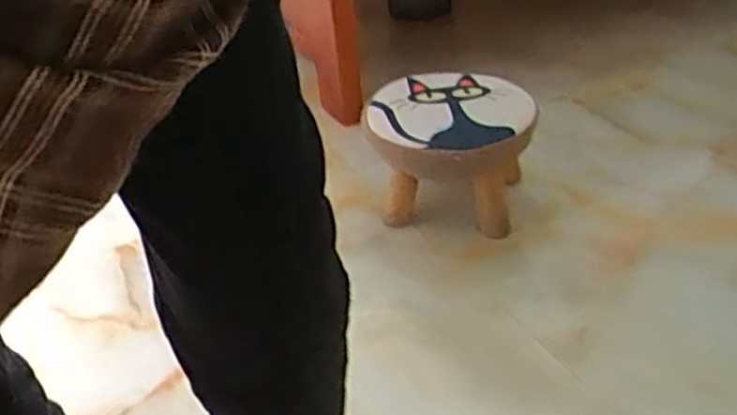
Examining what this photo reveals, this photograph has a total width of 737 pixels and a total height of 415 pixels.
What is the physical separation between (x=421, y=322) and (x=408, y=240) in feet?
0.556

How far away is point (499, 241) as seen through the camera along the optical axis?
1.095 m

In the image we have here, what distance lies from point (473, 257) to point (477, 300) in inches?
3.71

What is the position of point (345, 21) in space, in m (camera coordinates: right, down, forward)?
(-0.044, -0.360, 1.360)

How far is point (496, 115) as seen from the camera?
105.2 cm

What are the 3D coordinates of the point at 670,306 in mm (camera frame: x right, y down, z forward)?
(446, 146, 1036)

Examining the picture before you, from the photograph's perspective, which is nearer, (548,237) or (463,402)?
(463,402)

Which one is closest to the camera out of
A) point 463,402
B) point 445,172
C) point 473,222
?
point 463,402

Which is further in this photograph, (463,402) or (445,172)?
(445,172)

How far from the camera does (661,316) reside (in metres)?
1.050

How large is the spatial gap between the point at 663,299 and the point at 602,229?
5.94 inches

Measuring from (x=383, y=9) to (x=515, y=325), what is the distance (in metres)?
1.265

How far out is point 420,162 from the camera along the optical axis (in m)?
1.038

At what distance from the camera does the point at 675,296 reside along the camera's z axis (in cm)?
103.0

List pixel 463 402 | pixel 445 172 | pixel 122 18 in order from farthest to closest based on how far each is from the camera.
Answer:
pixel 445 172
pixel 463 402
pixel 122 18

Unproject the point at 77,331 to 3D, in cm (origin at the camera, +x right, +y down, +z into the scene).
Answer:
(-41.8, 17.8, 100.8)

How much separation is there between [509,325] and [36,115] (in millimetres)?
832

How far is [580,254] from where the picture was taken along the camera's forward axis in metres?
1.080

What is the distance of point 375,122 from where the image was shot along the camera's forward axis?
1.077 metres

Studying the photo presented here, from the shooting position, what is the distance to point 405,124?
1.049m

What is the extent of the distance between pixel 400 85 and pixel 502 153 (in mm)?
216

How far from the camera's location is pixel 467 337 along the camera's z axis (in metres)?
0.951

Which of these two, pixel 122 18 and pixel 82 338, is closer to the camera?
pixel 122 18
